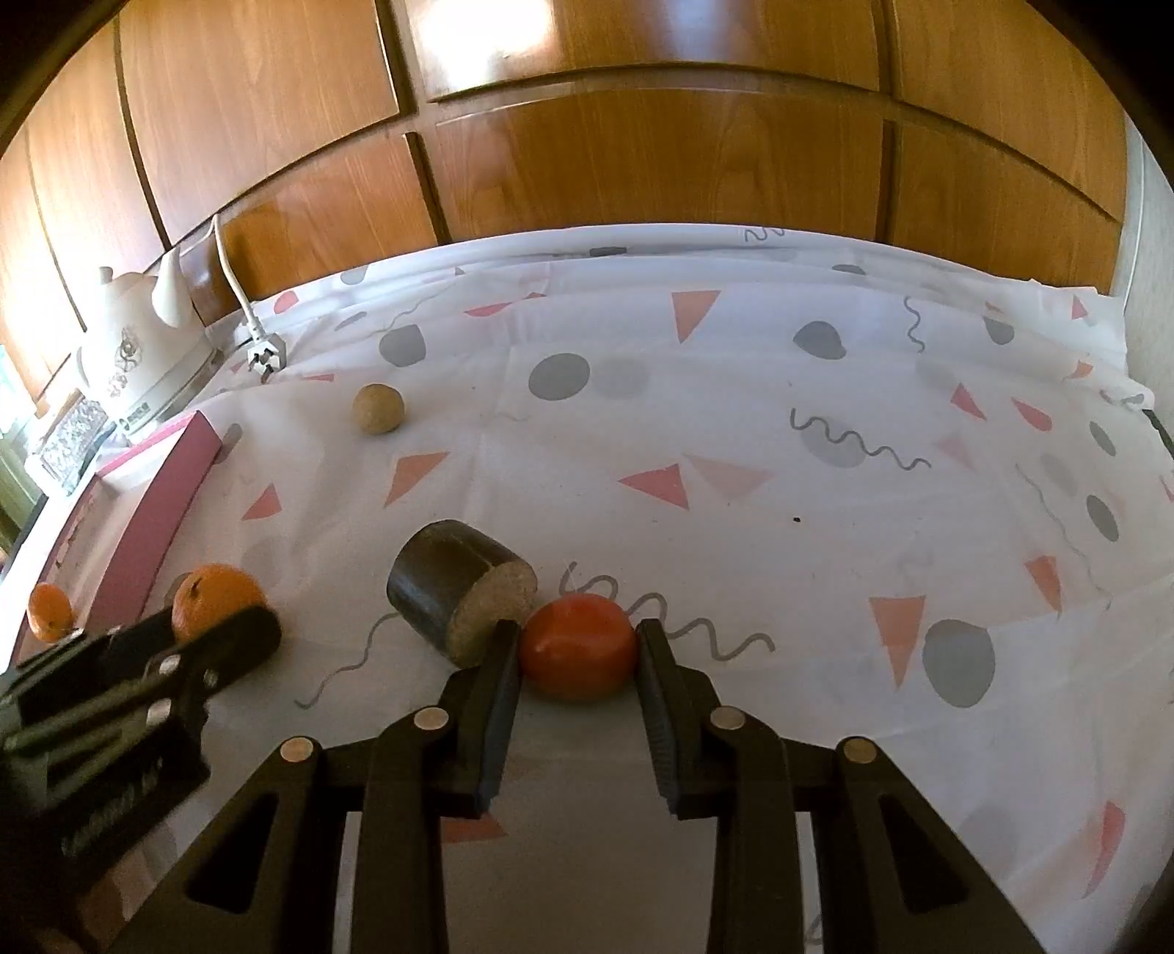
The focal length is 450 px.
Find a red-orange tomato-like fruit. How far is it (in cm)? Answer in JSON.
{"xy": [577, 650], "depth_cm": 10.4}
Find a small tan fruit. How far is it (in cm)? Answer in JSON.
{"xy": [376, 409], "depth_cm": 19.4}
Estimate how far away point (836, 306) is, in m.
0.195
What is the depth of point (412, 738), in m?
0.070
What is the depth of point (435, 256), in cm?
32.2
